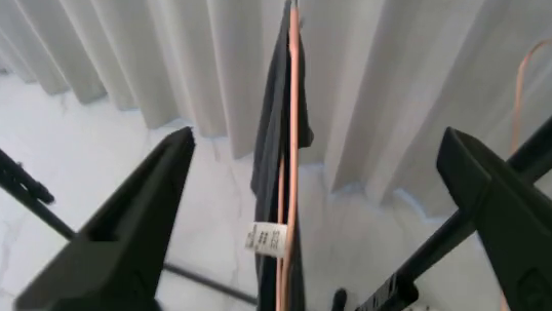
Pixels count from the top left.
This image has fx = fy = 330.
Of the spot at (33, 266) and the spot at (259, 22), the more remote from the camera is the spot at (33, 266).
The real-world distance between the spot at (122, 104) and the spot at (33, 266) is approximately seven hundred ten millimetres.
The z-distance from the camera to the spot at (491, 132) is eight hundred forty-three millimetres.
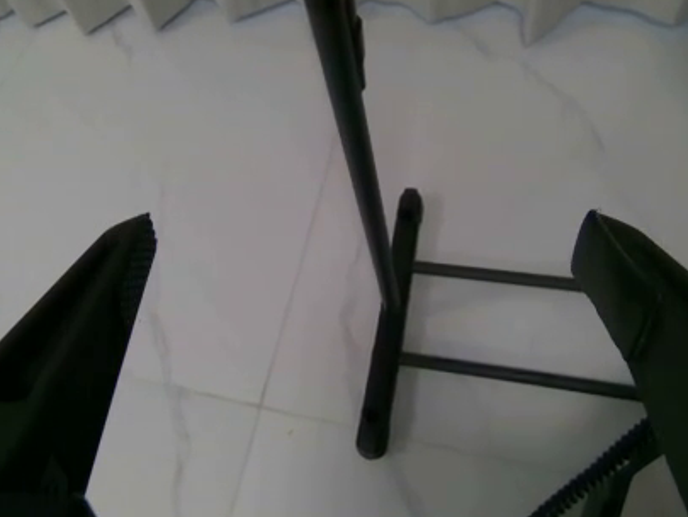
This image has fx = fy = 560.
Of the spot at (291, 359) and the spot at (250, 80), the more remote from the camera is the spot at (250, 80).
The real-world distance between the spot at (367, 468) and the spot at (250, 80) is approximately seven hundred fifty-one millimetres.
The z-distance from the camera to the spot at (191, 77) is one thousand one hundred eight millimetres.
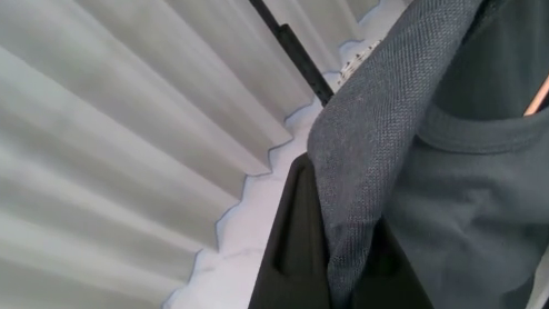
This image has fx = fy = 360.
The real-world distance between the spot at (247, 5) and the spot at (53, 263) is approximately one thousand one hundred two millimetres.
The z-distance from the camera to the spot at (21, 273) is one thousand one hundred sixteen millimetres.
